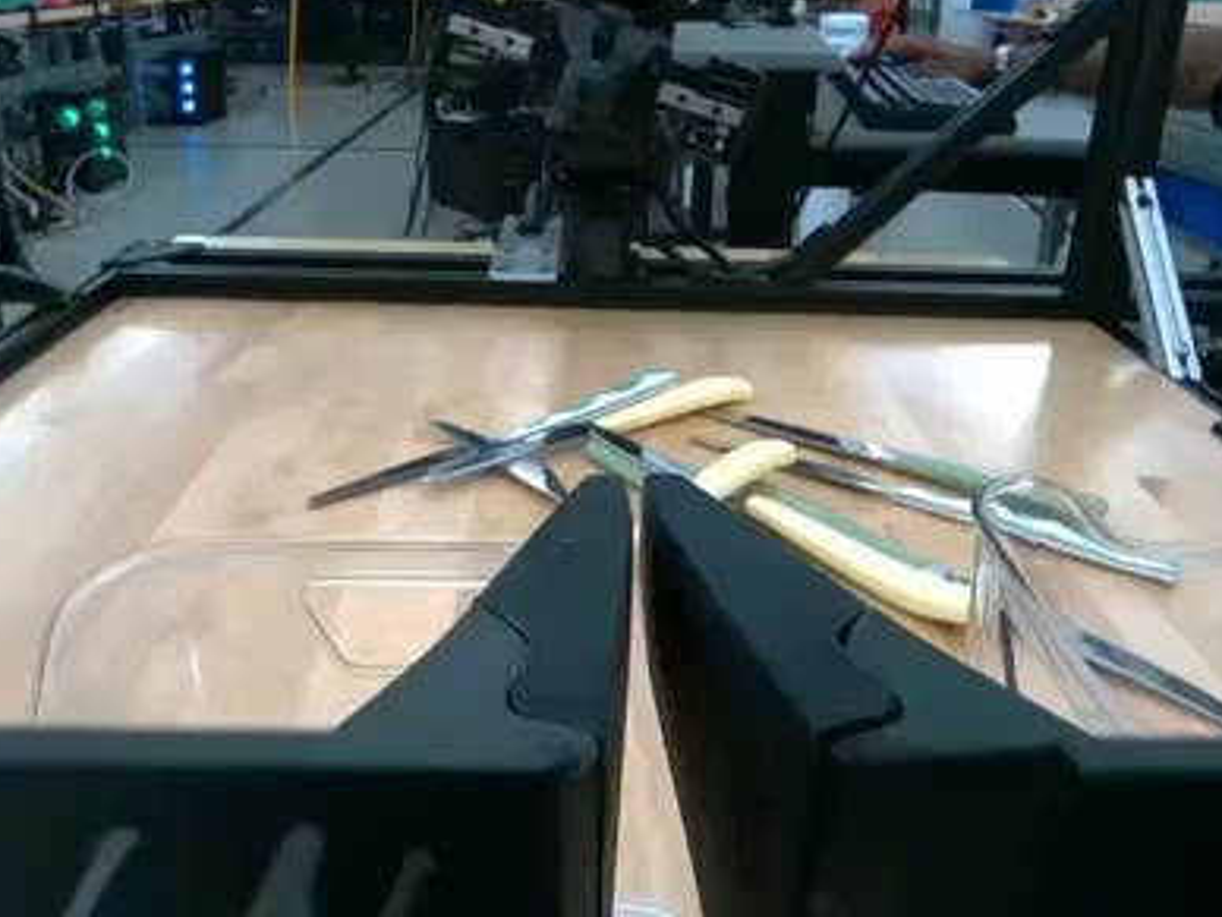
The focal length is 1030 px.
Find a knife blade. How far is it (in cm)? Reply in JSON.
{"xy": [533, 471], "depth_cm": 51.5}
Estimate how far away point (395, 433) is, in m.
0.56
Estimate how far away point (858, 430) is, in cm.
56.9
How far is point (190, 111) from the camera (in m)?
5.55
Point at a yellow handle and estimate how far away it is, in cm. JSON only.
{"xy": [883, 575], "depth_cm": 41.8}
